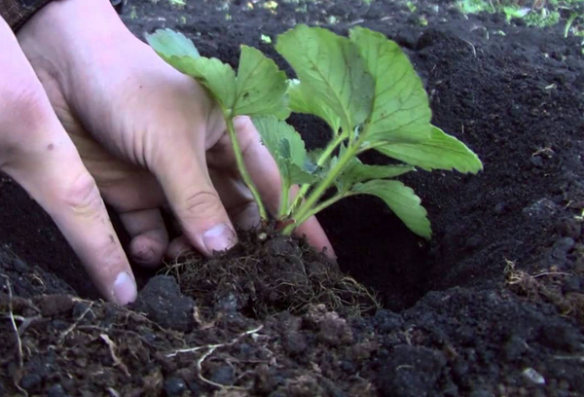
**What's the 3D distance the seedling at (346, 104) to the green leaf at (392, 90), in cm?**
around 2.7 cm

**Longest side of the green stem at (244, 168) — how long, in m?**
around 0.057 m

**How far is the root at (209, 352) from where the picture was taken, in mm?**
around 377 mm

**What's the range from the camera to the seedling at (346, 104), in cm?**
around 45.1 cm

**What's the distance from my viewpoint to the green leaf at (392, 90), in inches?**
around 17.1 in

